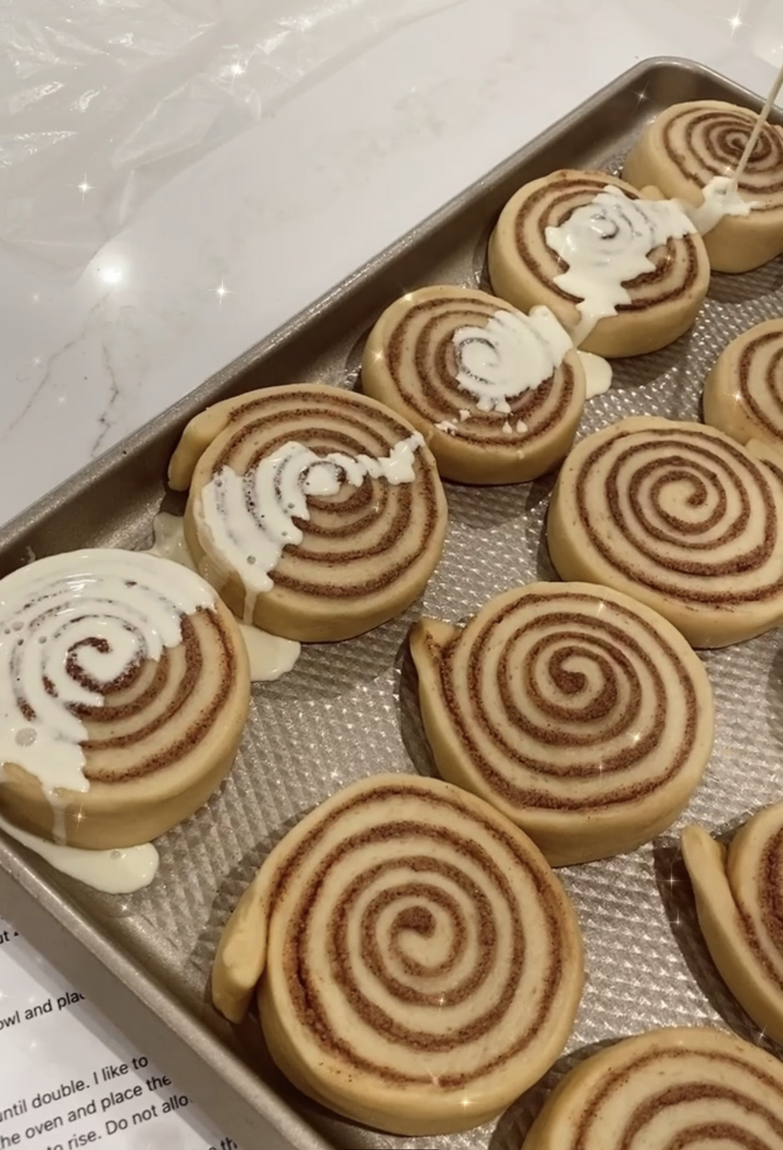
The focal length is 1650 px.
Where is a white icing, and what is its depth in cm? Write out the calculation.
Position in the image: (282, 500)
Edge pixels: (206, 546), (417, 434)
Size in the image = √((417 − 206)² + (546 − 434)²) = 239 px
Physical size ≈ 7.3 cm
Depth = focal length × physical size ÷ size in the image = 1650 × 7.3 ÷ 239 = 50.4 cm
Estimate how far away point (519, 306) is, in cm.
58.8
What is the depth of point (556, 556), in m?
0.54
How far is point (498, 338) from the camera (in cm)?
56.2
